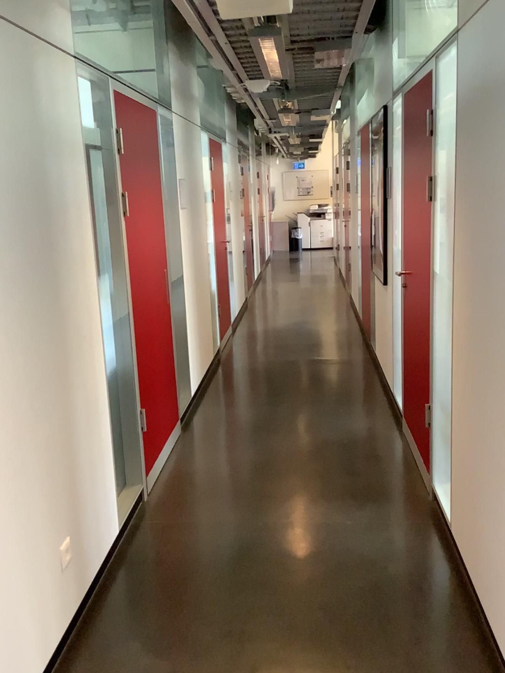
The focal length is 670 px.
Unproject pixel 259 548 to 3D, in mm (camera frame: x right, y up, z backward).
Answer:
(31, -963, -3086)

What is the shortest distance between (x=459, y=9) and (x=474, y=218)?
0.79m

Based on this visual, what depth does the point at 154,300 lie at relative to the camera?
404 centimetres

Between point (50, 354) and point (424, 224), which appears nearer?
point (50, 354)

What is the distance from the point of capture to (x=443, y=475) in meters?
3.07

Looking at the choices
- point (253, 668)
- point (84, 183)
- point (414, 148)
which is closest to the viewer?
point (253, 668)

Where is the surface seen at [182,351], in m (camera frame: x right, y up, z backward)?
(-0.49, -0.11, -4.78)

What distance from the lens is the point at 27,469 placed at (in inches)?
84.7

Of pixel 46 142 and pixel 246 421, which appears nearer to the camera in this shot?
pixel 46 142

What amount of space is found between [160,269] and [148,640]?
231 centimetres

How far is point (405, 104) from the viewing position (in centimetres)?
368

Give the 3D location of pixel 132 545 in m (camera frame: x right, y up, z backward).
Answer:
(-0.56, -0.97, -3.17)

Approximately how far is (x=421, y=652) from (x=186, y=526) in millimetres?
1333

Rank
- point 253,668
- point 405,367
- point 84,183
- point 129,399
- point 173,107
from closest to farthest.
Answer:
point 253,668
point 84,183
point 129,399
point 405,367
point 173,107

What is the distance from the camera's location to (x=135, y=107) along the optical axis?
145 inches

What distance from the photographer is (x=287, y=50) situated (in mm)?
3571

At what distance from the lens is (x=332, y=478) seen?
12.4ft

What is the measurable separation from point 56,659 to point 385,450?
7.68 feet

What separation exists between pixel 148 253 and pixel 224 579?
193 centimetres

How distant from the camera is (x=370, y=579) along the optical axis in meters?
2.80

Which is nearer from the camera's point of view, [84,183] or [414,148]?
[84,183]

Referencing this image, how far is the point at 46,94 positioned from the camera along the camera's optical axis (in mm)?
2369

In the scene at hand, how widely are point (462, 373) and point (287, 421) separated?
7.46 ft
